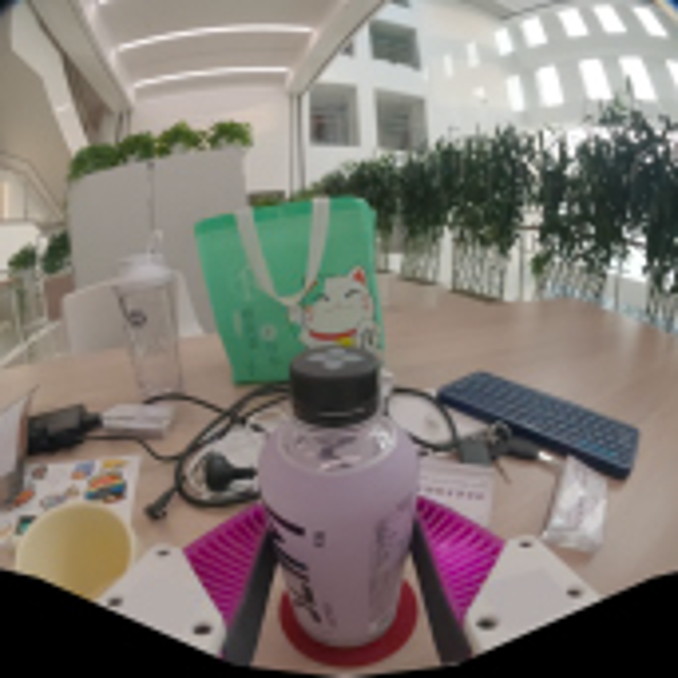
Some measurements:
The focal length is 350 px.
Which of these two is further from the camera: the green basket at (291, 287), the dark keyboard at (541, 418)?
Answer:
the green basket
is point (624, 430) further away than 200 millimeters from cam
Yes or no?
Answer:
yes
Point (271, 493) is how far from the camera?
Answer:
~97 millimeters
Point (287, 220) and point (89, 525): which of them is farther from the lens?
Answer:
point (287, 220)
Depth of point (509, 501) from the viewer?
Answer:
~251 millimeters
distance from camera to point (61, 259)?
Answer:
~2284 millimeters
